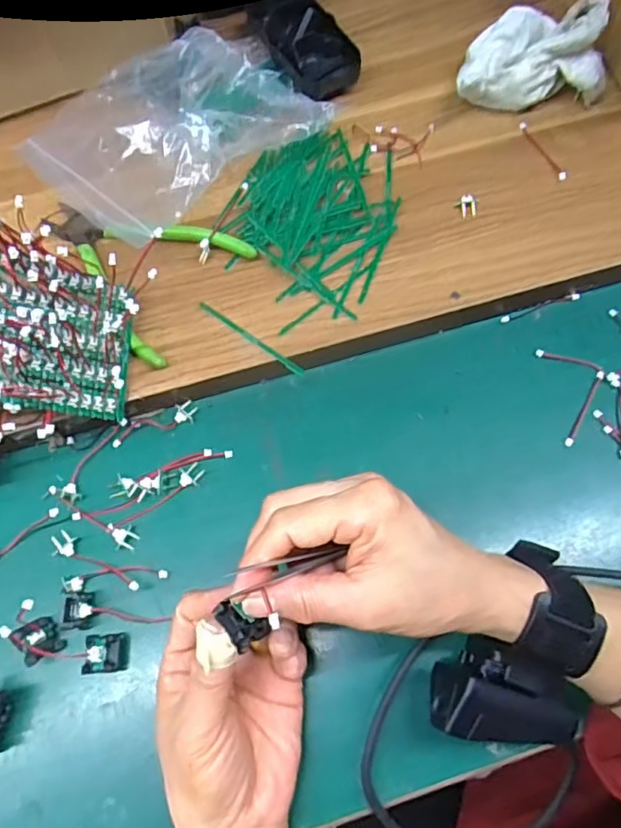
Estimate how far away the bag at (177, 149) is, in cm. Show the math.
Edge pixels: (61, 202), (265, 67)
Real size across the line of sight ≈ 17.3 cm
Size in the image = √((265 - 61)² + (202 - 67)²) = 245 px
Focal length ≈ 590 px
Distance = focal length · real size / size in the image = 590 · 17.3 / 245 = 41.7 cm
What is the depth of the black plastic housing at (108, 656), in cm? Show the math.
Edge pixels: (85, 653), (129, 653)
Real size across the line of sight ≈ 2.5 cm
Size in the image = 129 - 85 = 44 px
Distance = focal length · real size / size in the image = 590 · 2.5 / 44 = 33.5 cm
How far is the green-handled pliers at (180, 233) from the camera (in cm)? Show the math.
Edge pixels: (51, 223), (257, 257)
Real size across the line of sight ≈ 13.9 cm
Size in the image = √((257 - 51)² + (257 - 223)²) = 209 px
Distance = focal length · real size / size in the image = 590 · 13.9 / 209 = 39.2 cm
